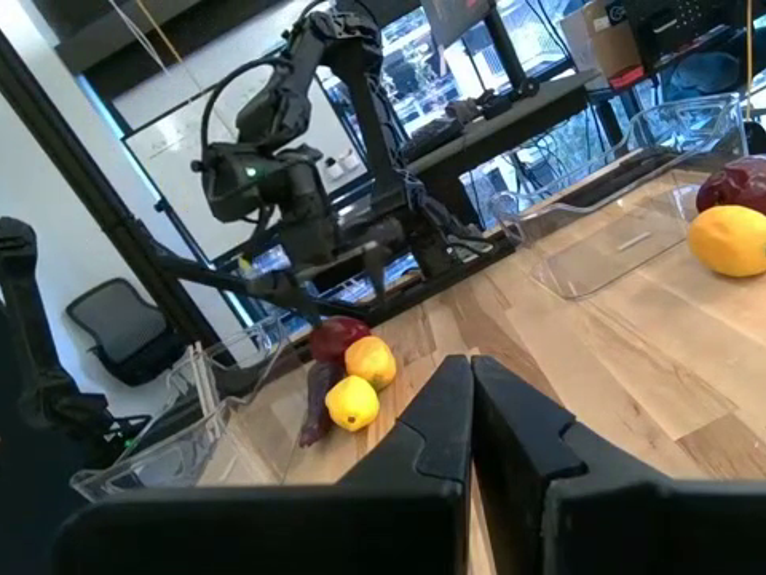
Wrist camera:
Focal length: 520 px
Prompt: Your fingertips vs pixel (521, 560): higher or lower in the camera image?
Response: higher

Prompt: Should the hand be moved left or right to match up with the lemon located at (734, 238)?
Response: right

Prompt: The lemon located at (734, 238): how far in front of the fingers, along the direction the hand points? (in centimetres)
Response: 30.4

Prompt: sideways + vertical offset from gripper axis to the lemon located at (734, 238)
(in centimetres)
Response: 23.4 to the right, 5.2 down

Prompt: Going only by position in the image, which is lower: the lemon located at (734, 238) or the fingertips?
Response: the fingertips

